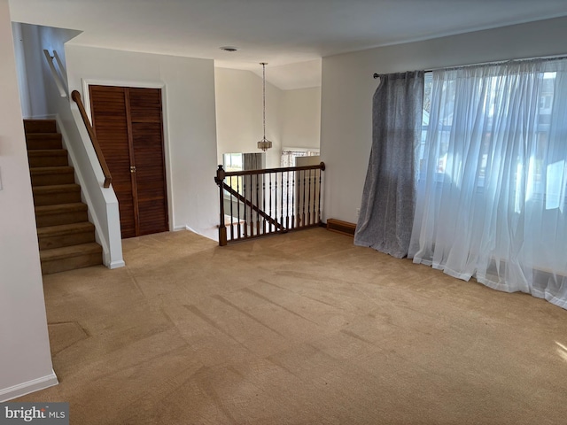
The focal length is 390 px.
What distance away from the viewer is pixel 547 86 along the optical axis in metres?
3.29

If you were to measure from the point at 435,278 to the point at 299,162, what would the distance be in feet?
11.7

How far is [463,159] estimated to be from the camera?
3.90 metres

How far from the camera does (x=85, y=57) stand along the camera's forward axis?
4.84 meters

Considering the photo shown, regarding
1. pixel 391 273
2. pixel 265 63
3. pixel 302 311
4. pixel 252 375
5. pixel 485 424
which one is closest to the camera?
pixel 485 424

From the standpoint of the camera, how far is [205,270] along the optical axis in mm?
4082

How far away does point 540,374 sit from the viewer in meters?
2.37

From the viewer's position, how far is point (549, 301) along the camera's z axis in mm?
3346

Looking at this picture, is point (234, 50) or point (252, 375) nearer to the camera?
point (252, 375)

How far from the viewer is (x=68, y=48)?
4.71m

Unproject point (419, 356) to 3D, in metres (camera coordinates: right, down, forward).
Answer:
(0.88, 0.93, 2.55)

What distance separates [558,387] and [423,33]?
3.31 metres

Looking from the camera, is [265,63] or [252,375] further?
[265,63]

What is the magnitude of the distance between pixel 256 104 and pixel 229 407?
7.03m

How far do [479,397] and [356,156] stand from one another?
349 cm

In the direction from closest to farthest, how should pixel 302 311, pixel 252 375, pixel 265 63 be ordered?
pixel 252 375 → pixel 302 311 → pixel 265 63

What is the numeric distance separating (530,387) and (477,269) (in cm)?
172

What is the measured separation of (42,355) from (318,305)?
195cm

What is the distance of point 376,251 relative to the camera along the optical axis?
187 inches

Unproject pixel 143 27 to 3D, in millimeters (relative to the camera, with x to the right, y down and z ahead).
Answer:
(-1376, -1811, 3863)

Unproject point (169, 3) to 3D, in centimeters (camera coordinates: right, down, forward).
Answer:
(-88, -162, 304)

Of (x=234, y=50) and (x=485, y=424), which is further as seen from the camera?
(x=234, y=50)

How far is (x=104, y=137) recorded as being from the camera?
5.14 metres
